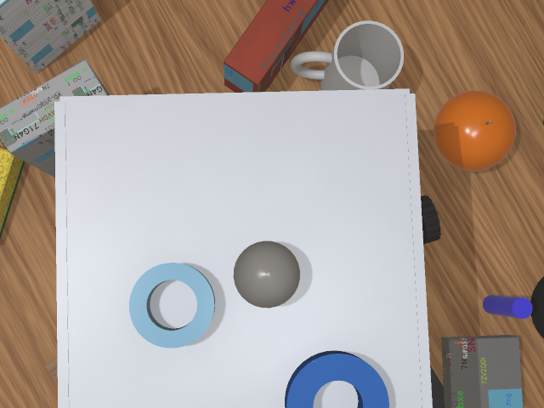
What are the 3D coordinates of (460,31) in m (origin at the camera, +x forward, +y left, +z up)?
(0.808, -0.205, 0.187)

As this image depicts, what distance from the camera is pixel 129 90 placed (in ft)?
2.572

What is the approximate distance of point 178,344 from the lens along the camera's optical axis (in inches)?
18.64

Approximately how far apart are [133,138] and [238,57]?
0.747ft

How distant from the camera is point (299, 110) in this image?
1.676 ft

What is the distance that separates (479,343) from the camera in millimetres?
749

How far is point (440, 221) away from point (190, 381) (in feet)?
1.279

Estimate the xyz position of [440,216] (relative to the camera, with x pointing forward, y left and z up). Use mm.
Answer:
(788, -179, -13)

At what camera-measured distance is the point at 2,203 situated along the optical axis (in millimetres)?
740

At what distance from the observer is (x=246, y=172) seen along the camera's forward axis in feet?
1.657

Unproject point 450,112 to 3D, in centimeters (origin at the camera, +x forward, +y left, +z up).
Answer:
(73.7, -17.7, 9.1)

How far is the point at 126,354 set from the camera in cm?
49.0

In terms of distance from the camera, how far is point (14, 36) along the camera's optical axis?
67.7 centimetres

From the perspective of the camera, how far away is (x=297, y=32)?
724 mm

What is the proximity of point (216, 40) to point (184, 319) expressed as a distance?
0.391m

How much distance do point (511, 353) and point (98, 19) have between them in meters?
0.546
